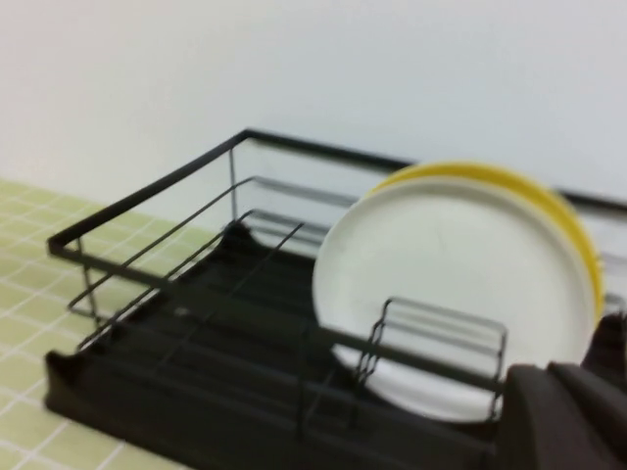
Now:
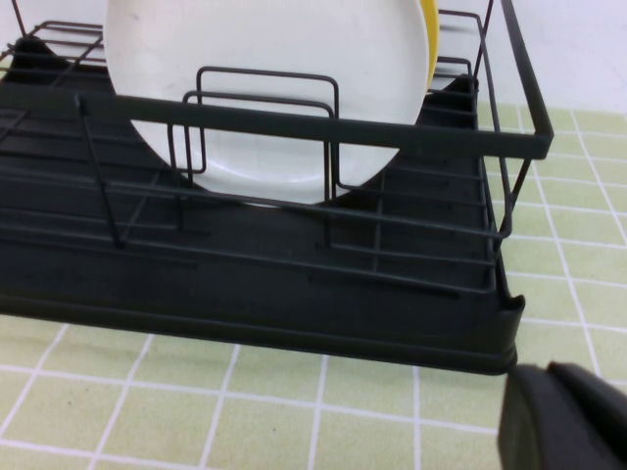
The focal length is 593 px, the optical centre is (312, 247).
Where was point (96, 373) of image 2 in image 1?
out of view
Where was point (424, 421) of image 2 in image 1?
out of view
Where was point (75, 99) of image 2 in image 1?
[301, 327]
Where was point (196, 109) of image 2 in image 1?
[387, 347]
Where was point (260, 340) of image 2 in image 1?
out of view
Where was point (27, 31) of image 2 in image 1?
[238, 217]
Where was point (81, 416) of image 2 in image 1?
out of view
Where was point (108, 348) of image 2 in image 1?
out of view
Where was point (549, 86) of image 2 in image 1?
out of view
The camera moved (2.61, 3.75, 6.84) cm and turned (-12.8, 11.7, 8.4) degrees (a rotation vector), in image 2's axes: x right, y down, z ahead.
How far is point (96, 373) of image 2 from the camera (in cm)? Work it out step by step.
Match in image 1: out of view, so can't triangulate
Estimated depth ≈ 31.2 cm
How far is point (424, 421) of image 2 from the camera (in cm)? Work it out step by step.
Match in image 1: out of view, so can't triangulate
Estimated depth ≈ 29.9 cm
